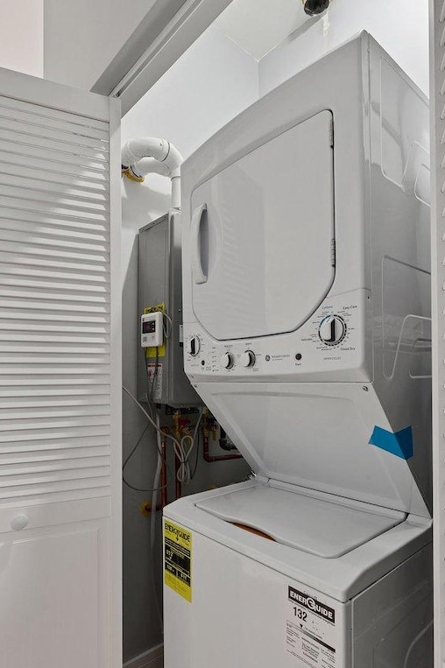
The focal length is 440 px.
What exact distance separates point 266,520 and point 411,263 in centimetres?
87

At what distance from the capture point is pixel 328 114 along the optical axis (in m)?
1.20

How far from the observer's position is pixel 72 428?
58.0 inches

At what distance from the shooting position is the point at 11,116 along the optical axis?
1.43m

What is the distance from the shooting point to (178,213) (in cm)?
213

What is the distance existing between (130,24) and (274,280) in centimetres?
90

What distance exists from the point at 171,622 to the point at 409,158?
1.64m

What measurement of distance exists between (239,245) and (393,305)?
1.74ft

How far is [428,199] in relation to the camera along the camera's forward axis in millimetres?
1384

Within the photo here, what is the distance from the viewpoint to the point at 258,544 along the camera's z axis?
1200 millimetres

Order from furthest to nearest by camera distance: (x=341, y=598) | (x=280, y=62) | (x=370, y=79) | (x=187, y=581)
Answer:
1. (x=280, y=62)
2. (x=187, y=581)
3. (x=370, y=79)
4. (x=341, y=598)

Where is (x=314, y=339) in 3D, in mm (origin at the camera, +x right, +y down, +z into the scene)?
(250, 16, 1198)

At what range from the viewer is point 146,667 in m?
2.10

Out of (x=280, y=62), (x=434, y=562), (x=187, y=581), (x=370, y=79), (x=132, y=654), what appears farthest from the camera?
(x=280, y=62)

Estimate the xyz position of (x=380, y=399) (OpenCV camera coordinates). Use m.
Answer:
(0.41, 0.17, 1.14)

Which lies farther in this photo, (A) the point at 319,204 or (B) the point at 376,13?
(B) the point at 376,13

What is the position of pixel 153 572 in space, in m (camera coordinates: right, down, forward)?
(-0.35, 1.21, 2.20)

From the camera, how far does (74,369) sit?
4.88 ft

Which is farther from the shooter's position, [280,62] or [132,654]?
[280,62]

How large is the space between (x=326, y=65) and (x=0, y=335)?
1208 millimetres

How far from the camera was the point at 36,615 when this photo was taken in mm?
1368

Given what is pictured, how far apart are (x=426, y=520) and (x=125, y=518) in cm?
144
